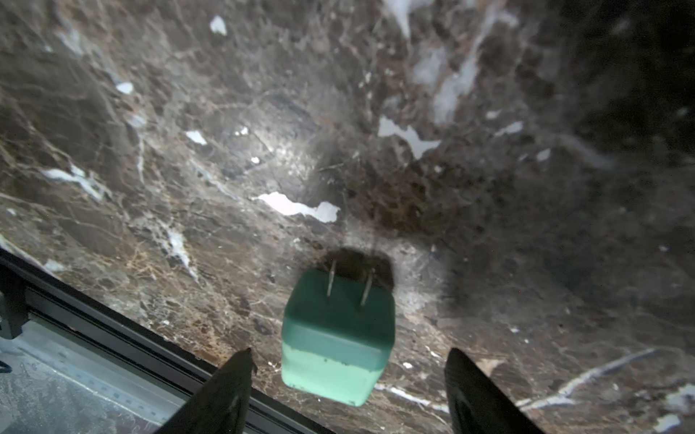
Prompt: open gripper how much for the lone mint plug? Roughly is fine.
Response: The span of the lone mint plug from edge to edge is 41 millimetres.

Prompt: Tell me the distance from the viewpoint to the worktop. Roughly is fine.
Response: Looking through the camera, the worktop is about 92 millimetres away.

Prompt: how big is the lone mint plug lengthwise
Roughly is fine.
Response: The estimated length of the lone mint plug is 59 millimetres.

